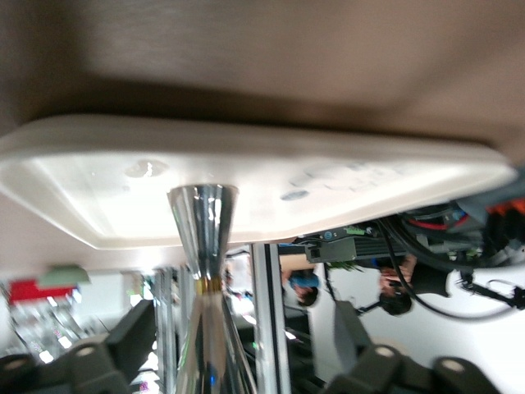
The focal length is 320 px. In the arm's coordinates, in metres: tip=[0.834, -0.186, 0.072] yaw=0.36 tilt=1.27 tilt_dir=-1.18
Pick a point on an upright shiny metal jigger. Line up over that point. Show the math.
Upright shiny metal jigger: at (203, 238)
Spot straight below the gripper: (245, 320)
Error right in the picture ~ -0.017 m
Error up in the picture ~ 0.002 m
Picture right, in the arm's axes = (cos(yaw), sin(yaw)) = (cos(0.36), sin(0.36)) = (0.936, 0.352)
Picture up, in the arm's axes = (-sin(yaw), cos(yaw)) = (-0.352, 0.936)
Move = error right * picture right + error up * picture up = -0.017 * (0.936, 0.352) + 0.002 * (-0.352, 0.936) = (-0.017, -0.004) m
Target = tip + move = (0.834, -0.186) + (-0.017, -0.004) = (0.817, -0.190) m
Distance to move = sqrt((-0.017)**2 + (-0.004)**2) = 0.017 m
Lined up already (within 0.02 m)? 0.017 < 0.02, so yes
